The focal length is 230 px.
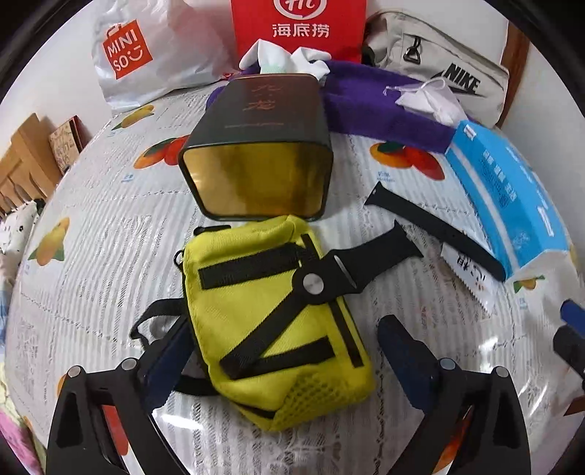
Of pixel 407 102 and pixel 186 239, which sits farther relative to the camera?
pixel 407 102

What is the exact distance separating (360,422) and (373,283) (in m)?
0.08

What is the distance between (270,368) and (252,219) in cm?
9.4

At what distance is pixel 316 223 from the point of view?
0.14 m

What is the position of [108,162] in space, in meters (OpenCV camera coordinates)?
(-0.227, -0.115, 0.196)

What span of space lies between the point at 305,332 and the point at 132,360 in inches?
2.93

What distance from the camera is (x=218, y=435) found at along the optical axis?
83mm

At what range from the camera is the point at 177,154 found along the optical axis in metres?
0.19

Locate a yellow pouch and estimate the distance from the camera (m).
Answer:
(270, 322), 0.096 m

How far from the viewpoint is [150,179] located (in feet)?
0.56

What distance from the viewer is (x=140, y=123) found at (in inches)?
9.29

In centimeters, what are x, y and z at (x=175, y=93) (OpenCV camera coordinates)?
(-20.0, -28.2, 28.2)

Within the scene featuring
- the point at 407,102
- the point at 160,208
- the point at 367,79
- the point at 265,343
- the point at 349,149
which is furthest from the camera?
the point at 367,79

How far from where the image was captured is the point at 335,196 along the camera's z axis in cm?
15.7

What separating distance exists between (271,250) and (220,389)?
0.229ft

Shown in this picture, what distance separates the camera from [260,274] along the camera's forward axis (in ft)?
0.35

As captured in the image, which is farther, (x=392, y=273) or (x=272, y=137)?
(x=392, y=273)

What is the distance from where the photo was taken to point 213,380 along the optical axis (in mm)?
81
